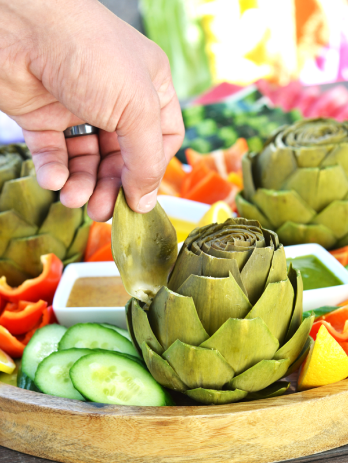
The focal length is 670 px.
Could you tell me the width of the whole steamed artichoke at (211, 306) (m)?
0.09 m.
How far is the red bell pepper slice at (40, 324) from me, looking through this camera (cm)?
44 cm.
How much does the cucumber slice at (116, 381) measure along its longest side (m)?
0.06 m.
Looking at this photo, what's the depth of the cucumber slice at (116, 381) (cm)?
36 cm.
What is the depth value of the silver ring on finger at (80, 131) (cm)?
41 cm.
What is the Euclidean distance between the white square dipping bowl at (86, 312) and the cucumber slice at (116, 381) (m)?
0.08 m.
